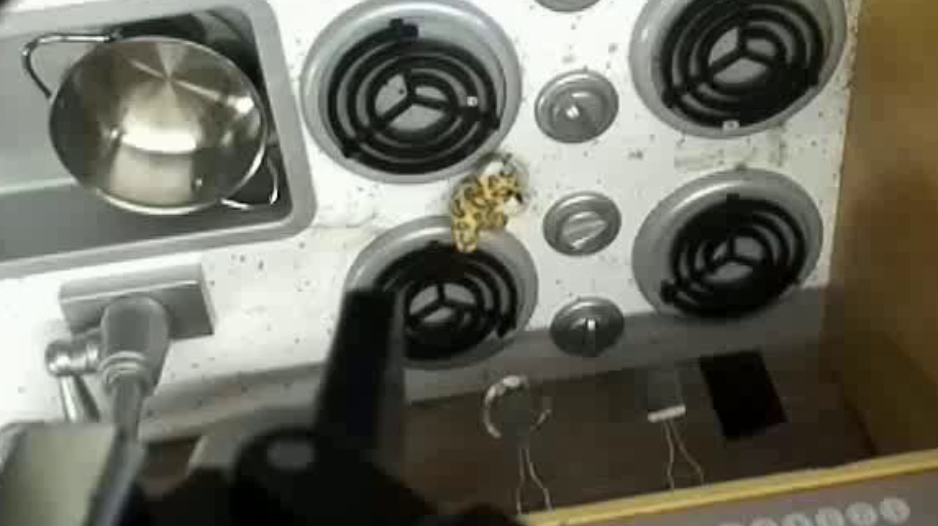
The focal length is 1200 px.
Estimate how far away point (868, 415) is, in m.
0.814
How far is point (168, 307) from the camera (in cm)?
79.9
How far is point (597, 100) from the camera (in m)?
0.739
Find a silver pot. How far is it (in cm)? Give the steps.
Location: (154, 102)
Edges: (50, 126), (266, 120)
Span in the image = sqrt((266 - 50)^2 + (126 - 120)^2) = 216 px
Actual span ≈ 12.9 cm
Distance from the camera = focal length * actual span / span in the image = 1200 * 12.9 / 216 = 71.7 cm
